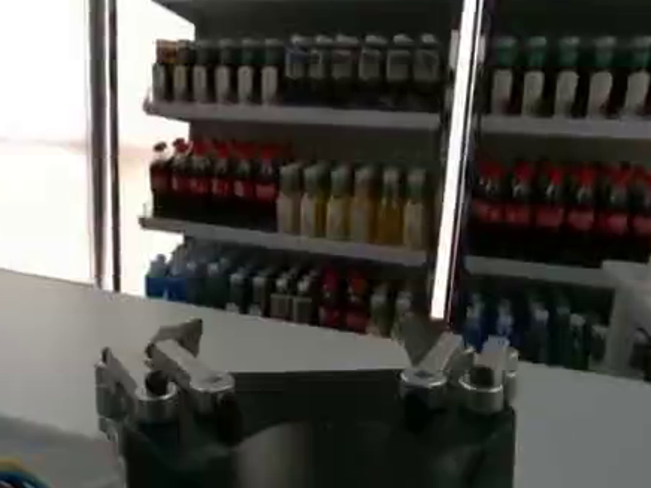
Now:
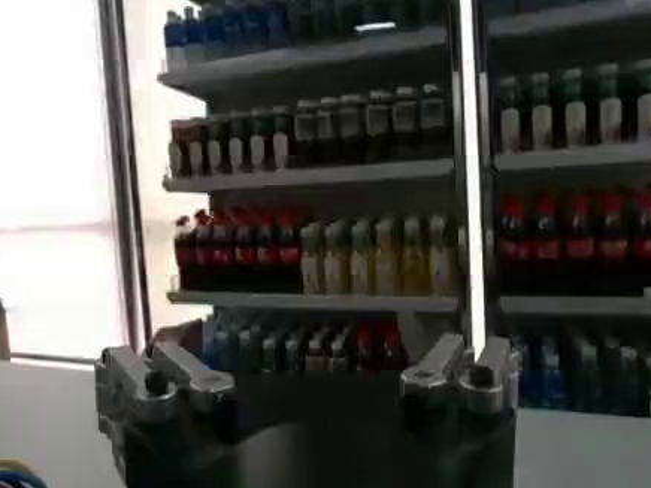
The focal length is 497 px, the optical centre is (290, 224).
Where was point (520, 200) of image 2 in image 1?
[499, 164]
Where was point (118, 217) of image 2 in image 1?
[93, 137]
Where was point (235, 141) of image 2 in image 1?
[222, 69]
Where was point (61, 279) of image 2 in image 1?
[28, 195]
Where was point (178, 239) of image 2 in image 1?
[154, 165]
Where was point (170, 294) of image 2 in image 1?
[143, 220]
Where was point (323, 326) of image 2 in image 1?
[291, 266]
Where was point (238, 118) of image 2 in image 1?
[227, 46]
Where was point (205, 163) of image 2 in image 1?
[189, 89]
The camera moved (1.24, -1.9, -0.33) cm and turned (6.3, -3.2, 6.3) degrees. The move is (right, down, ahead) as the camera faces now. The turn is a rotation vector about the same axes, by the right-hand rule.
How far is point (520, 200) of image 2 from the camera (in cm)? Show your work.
In image 1: (499, 164)
Lens distortion: small
Without the rotation = (499, 164) rotated by (-6.3, 3.2, -6.3) degrees = (525, 194)
Parallax in y = 194 − 200 = -6 px, too small to triangulate
Depth ≈ 126.3 cm
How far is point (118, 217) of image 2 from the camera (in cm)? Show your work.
In image 1: (93, 137)
Lens distortion: small
Without the rotation = (93, 137) rotated by (-6.3, 3.2, -6.3) degrees = (121, 213)
Parallax in y = 213 − 217 = -4 px, too small to triangulate
Depth ≈ 239.8 cm
